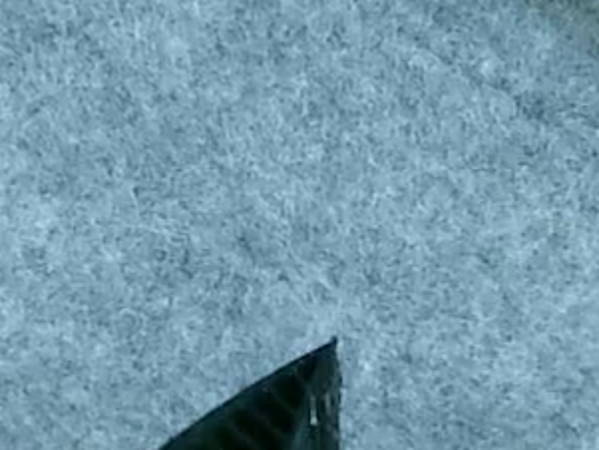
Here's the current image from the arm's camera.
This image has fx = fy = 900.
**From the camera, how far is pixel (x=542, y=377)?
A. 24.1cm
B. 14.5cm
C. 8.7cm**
B

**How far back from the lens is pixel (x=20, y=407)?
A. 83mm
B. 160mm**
B

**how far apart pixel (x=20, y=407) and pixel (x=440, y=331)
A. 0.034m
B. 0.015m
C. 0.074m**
C

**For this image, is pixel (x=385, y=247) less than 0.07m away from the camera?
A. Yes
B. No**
B

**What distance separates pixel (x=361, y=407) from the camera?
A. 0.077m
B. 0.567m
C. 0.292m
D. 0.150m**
D

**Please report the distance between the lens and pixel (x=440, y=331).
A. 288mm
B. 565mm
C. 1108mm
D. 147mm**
D

